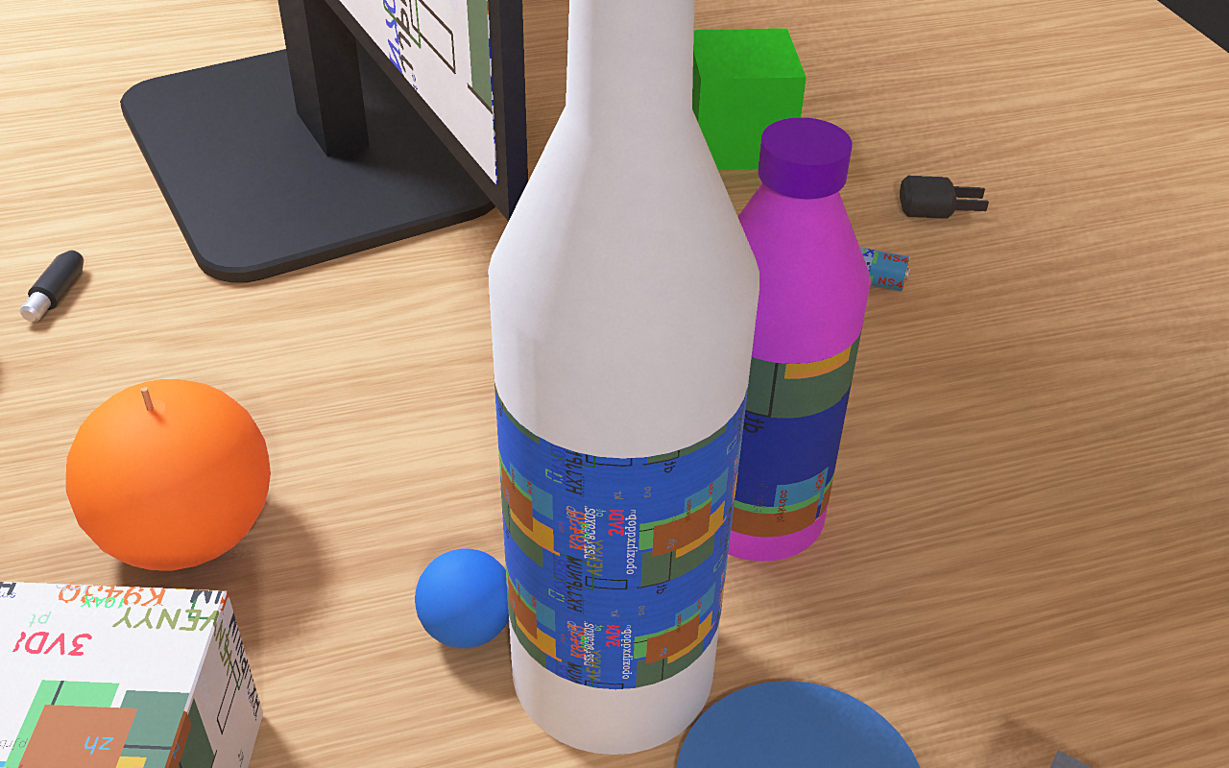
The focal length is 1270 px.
> Work out how far the cube at (x=743, y=89) is from the camera's viewpoint. No need to be exact.
roughly 70 cm
> For my depth test, please say which of the plug at (x=938, y=197) and the bottle at (x=797, y=338) is the farther object.
the plug
> is the camera less than 32 cm away from pixel (x=16, y=207)
nope
> What's the z-distance of pixel (x=121, y=690) from the camera? No need to be exact.
roughly 38 cm
> please estimate depth for pixel (x=1203, y=664)
No need to be exact.
roughly 49 cm
> From the camera's point of view, which is nearer: pixel (x=871, y=767) or pixel (x=91, y=148)?
pixel (x=871, y=767)
> what is distance between pixel (x=413, y=219) and the plug at (x=938, y=197)
No need to be exact.
roughly 28 cm
